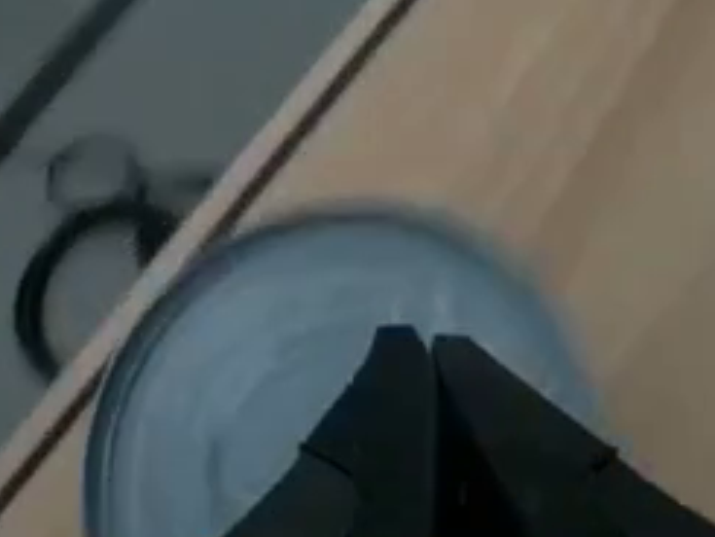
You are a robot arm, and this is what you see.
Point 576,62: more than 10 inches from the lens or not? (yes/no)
no
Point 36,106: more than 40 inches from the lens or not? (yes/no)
yes
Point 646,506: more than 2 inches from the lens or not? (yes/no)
yes
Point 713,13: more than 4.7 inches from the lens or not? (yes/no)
yes
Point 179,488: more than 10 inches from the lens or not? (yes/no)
no
